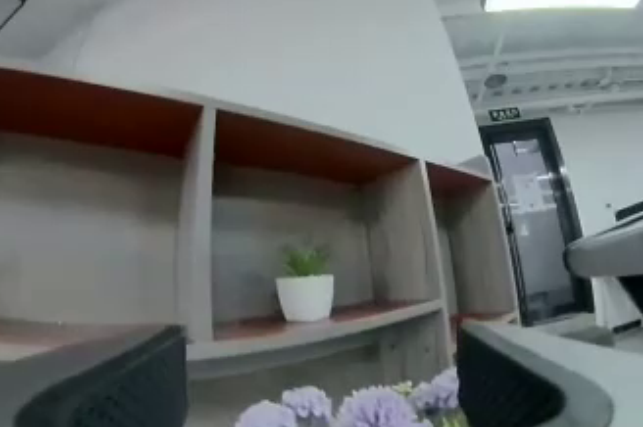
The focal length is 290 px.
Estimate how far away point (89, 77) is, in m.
0.205
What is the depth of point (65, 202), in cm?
27.3
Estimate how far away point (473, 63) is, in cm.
229.9
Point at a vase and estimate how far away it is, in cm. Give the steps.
Location: (302, 294)
Endpoints: (279, 297), (332, 297)
Size in pixels = 332 − 279 = 53 px
Physical size ≈ 5.8 cm
Distance from the camera = focal length × physical size ÷ size in pixels = 290 × 5.8 ÷ 53 = 31.7 cm
